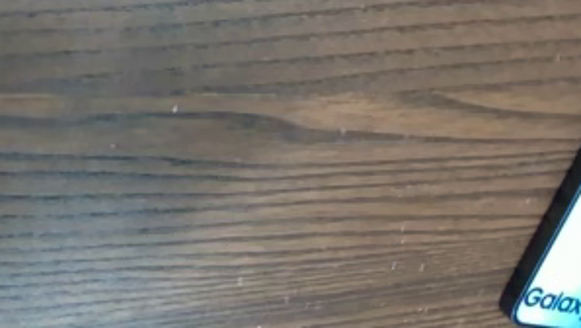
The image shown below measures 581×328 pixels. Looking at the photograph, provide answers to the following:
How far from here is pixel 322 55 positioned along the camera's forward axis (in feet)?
0.60

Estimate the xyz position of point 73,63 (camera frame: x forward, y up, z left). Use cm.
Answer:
(15.6, 2.5, 5.5)

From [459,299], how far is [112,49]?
16.8 cm

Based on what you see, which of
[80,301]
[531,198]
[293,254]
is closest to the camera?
[80,301]

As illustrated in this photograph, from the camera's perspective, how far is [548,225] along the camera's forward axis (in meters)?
0.25

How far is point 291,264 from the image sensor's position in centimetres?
21.3

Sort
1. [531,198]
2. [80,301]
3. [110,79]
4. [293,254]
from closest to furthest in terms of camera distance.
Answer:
[110,79]
[80,301]
[293,254]
[531,198]

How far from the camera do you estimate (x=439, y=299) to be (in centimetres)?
25.0

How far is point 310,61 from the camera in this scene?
18.4 cm

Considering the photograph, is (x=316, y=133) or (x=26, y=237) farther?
(x=316, y=133)

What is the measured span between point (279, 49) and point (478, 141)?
0.09 meters

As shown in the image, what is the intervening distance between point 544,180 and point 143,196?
0.500 feet

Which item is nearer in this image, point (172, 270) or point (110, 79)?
point (110, 79)

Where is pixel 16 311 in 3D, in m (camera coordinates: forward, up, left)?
(0.179, -0.042, 0.078)

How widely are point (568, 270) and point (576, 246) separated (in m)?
0.01

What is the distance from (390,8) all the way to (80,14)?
8.9 centimetres

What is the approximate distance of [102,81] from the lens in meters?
0.16

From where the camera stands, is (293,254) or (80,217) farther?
(293,254)

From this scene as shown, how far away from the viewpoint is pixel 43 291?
180 mm

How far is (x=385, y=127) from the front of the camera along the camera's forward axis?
0.20m

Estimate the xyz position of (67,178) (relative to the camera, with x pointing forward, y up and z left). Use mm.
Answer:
(168, -4, 60)

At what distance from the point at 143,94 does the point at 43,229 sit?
0.153ft

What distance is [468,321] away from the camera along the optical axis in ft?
0.86
